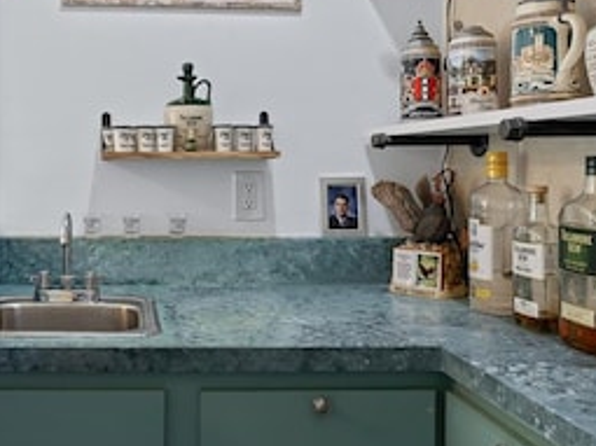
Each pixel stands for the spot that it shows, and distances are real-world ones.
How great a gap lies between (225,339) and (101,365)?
0.85 feet

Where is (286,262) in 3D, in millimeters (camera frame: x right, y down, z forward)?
(-48, 112, 2074)

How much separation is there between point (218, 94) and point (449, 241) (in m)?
0.76

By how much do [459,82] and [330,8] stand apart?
53 cm

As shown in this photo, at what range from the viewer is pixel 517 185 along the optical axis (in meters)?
1.87

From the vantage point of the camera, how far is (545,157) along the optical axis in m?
1.76

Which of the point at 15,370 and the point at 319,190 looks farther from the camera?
the point at 319,190

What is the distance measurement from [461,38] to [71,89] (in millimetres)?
1061

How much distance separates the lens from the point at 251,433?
142cm

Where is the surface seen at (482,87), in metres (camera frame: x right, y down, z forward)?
(0.42, -0.33, 1.76)

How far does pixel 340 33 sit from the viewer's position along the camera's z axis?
83.8 inches

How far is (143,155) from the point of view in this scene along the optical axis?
188cm

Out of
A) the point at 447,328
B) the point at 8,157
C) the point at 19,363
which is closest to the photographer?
the point at 19,363

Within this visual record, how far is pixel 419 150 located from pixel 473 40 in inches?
19.3

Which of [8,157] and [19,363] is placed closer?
[19,363]

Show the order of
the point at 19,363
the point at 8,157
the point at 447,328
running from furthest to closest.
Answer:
the point at 8,157, the point at 447,328, the point at 19,363

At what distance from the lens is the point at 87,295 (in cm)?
178

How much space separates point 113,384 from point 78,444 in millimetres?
135

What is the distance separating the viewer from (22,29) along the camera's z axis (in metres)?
1.88

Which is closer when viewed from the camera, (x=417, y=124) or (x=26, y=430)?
(x=26, y=430)

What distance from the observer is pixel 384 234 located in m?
2.18

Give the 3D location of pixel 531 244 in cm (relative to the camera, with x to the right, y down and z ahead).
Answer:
(46, 4, 158)

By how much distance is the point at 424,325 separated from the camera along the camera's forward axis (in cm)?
163
